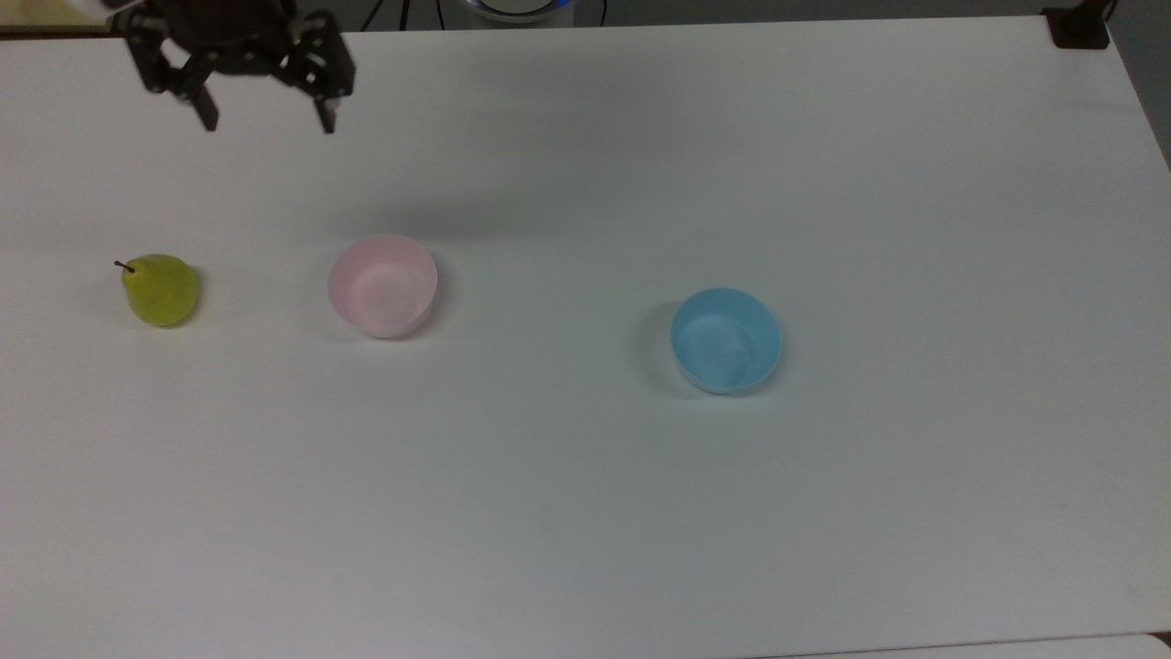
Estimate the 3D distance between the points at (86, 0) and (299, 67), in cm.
15.9
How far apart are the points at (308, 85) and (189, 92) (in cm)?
9.0
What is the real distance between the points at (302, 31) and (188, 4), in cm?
7.9
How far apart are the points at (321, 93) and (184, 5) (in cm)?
11.8
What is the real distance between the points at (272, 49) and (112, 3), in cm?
12.0
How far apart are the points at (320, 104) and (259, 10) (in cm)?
9.8
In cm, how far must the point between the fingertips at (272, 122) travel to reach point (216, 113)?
4.3
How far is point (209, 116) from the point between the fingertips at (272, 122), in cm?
4.5
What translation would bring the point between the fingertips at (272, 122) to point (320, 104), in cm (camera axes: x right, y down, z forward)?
4.9, -0.5, -3.1
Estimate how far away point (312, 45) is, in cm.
57.4
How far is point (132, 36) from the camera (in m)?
0.56
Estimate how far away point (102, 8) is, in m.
0.46
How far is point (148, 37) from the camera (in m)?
0.57
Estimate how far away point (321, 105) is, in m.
0.62
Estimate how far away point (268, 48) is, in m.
0.57
